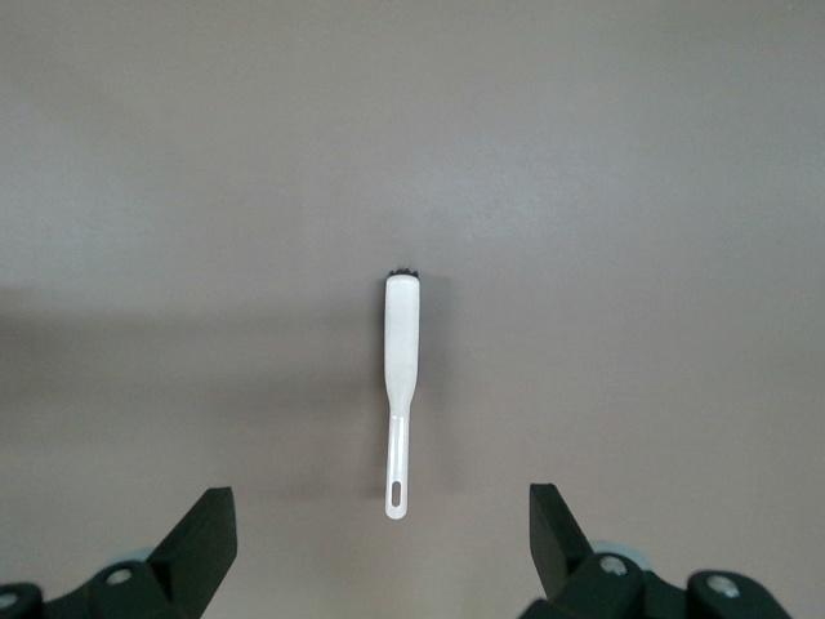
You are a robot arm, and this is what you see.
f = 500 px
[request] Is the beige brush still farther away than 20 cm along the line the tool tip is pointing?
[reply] Yes
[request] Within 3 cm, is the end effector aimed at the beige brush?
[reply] No
